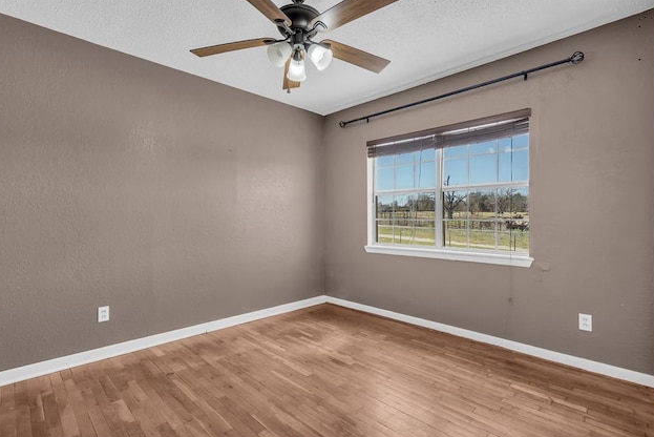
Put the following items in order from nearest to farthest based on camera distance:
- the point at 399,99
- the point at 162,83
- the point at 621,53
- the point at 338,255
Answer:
1. the point at 621,53
2. the point at 162,83
3. the point at 399,99
4. the point at 338,255

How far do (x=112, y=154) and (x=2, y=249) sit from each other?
105 centimetres

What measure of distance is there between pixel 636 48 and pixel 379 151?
2362mm

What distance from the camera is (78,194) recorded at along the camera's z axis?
8.94ft

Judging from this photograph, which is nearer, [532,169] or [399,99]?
[532,169]

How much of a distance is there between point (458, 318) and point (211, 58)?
3.48 meters

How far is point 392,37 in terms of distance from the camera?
2.72 meters

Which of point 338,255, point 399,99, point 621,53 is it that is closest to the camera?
point 621,53

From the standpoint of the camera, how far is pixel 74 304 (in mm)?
2701

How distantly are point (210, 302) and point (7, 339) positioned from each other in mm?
1571

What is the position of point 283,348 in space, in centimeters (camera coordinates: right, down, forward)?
(-40, 121, 306)

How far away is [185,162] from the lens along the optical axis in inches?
133

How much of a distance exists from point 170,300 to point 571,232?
3651 mm

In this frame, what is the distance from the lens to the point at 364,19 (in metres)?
2.48

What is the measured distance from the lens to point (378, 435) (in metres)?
1.84

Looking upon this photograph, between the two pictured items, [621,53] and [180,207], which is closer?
[621,53]

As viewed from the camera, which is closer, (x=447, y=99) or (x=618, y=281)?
(x=618, y=281)

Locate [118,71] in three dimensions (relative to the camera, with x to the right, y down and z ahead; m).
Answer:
(-1.87, -1.31, 2.93)

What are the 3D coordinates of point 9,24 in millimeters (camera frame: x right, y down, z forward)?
(-2360, -1441, 2435)

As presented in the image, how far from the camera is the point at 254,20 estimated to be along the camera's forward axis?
245cm

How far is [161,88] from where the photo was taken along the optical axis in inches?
126

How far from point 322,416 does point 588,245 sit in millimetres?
2396

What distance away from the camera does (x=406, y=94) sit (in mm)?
3774
